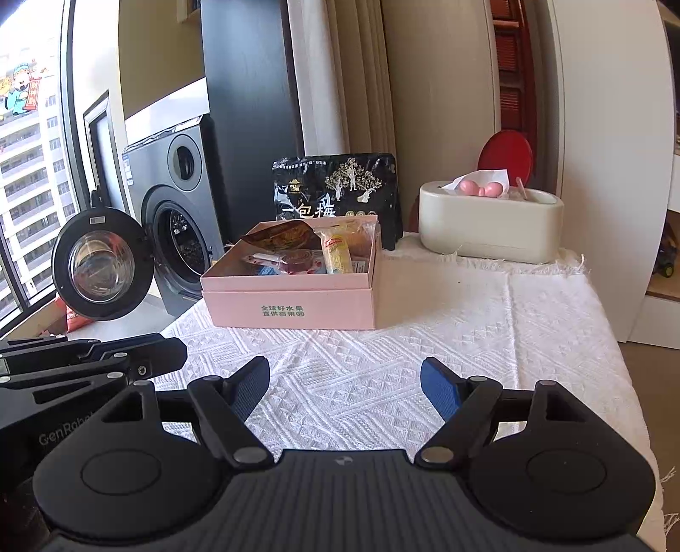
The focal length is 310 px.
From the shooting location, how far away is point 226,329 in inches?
14.26

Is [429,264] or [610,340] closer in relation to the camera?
[610,340]

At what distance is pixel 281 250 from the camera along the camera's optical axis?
1.405 ft

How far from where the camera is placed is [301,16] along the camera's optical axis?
45.5 centimetres

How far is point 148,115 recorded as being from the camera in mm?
894

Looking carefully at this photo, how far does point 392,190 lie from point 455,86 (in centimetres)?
51.1

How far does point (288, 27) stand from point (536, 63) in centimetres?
97.5

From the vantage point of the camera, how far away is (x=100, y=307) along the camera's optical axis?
1055mm

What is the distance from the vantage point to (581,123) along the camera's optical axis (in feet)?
2.173

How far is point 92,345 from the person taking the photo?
13.8 cm

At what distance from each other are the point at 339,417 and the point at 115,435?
0.209 meters

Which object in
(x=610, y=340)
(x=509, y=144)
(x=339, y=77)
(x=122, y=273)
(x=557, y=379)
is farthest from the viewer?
(x=122, y=273)

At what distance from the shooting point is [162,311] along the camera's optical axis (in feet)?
4.782

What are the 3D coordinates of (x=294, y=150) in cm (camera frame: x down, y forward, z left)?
(-29.8, 64.3, 10.6)

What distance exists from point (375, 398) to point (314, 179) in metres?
0.408

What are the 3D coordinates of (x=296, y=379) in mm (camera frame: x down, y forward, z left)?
(87, 282, 43)

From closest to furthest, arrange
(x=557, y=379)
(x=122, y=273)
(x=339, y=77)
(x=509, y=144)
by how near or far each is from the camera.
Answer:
(x=557, y=379)
(x=339, y=77)
(x=509, y=144)
(x=122, y=273)

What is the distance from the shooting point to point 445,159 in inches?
32.35

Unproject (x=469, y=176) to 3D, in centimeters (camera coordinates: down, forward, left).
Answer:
(-17.6, 45.9, -20.3)

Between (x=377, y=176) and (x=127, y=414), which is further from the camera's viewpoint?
(x=377, y=176)

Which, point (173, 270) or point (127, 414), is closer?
point (127, 414)

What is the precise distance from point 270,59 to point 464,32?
1.760 ft

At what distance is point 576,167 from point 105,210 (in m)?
1.719
